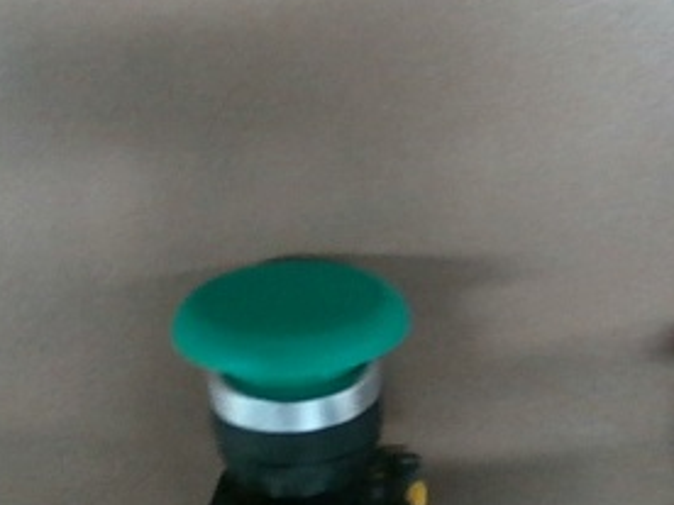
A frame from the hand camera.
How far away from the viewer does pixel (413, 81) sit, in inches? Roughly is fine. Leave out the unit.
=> 6
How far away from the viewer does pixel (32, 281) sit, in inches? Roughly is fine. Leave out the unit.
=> 7
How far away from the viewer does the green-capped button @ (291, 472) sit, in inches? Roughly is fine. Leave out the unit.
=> 6
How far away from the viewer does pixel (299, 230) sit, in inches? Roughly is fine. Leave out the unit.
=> 7
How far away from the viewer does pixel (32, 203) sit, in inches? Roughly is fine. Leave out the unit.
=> 7
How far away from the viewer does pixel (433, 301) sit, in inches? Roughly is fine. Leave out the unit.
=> 7
